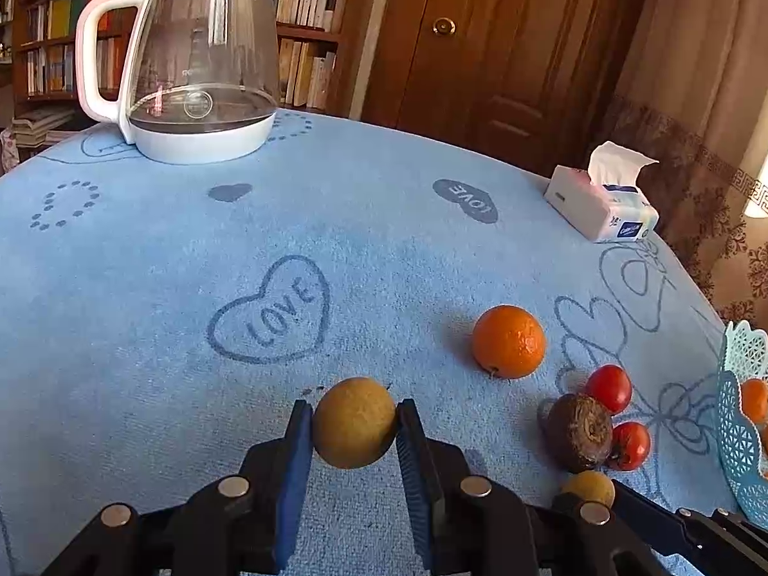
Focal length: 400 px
Let's figure out how wide the tan round fruit seen at (352, 427) is. Use cm.
2.4 cm

Please determine how far apart the dark brown fruit seen at (577, 430) and the tissue pack seen at (603, 203) are. Use cm.
28.6 cm

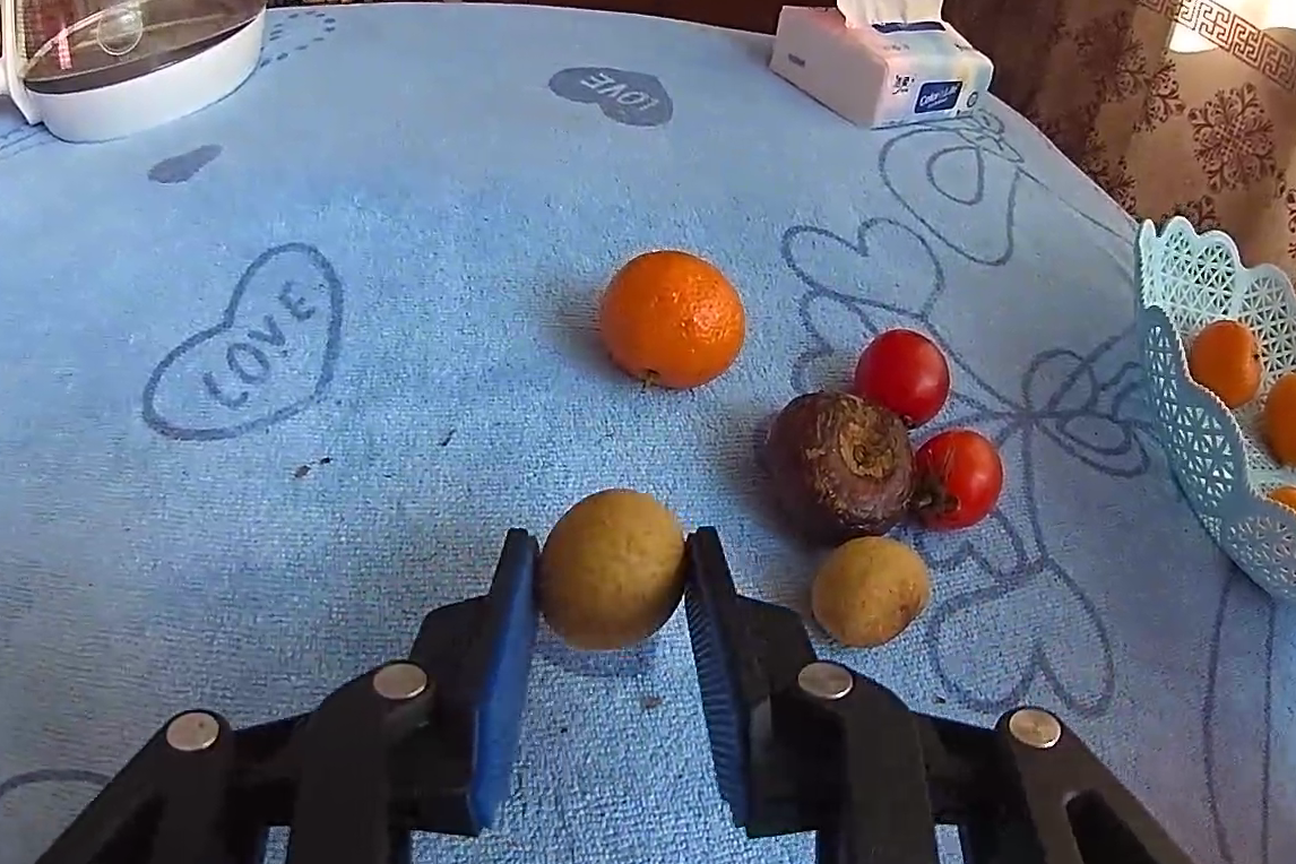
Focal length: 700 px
Please determine how far apart the orange seen at (672, 316) and the tan round fruit seen at (608, 576) are. Use cm.
8.6 cm

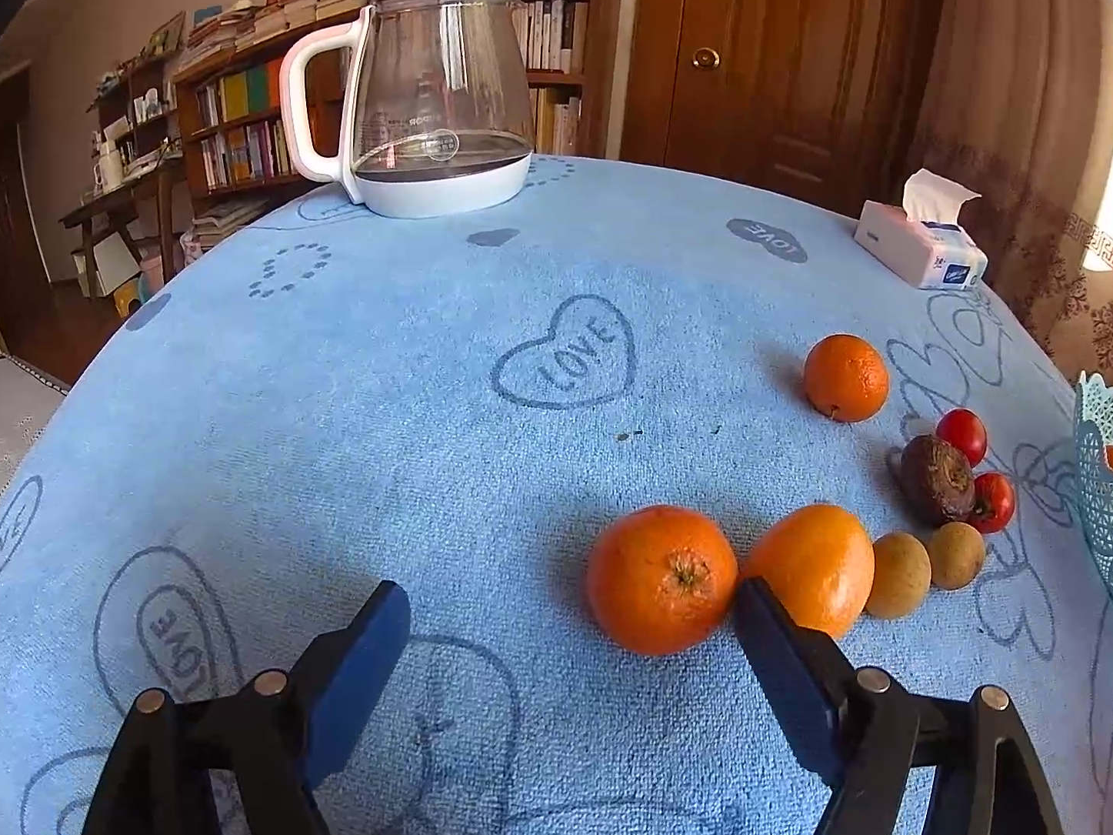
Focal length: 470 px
Please determine how far apart the dark brown fruit seen at (937, 477) and the orange fruit seen at (663, 567) are. Use cm.
12.9 cm

